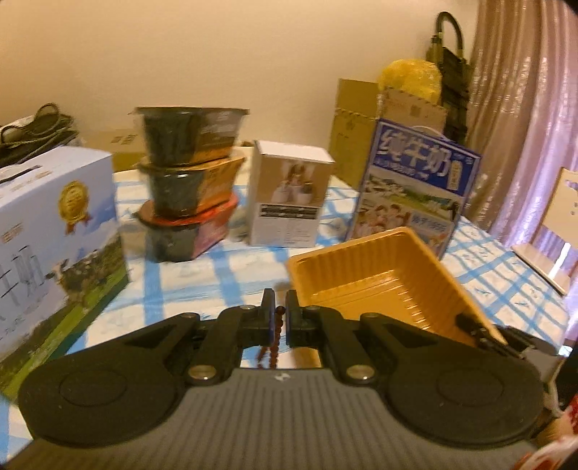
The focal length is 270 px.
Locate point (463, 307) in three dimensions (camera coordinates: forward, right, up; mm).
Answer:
(270, 228, -98)

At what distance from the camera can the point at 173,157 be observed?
0.339 metres

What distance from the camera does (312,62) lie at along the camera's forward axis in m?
1.098

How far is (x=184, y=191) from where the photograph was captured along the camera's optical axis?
1.205 feet

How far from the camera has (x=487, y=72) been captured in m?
1.219

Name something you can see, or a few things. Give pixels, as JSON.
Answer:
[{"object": "dark reddish bead strand", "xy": [277, 334]}]

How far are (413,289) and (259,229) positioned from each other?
11.23 inches

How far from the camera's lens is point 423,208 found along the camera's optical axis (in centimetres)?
47.6

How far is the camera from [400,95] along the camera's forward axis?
0.768m

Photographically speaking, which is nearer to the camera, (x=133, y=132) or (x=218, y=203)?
(x=218, y=203)

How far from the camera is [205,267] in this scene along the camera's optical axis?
42.4 cm

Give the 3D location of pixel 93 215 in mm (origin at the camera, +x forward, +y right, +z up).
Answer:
(256, -217, 16)

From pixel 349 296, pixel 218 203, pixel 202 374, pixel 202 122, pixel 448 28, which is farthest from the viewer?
pixel 448 28

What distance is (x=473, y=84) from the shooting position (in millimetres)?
1369

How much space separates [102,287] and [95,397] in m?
0.318

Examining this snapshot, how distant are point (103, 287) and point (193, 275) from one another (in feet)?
0.473

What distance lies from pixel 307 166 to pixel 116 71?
937mm

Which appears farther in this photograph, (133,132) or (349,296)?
(133,132)
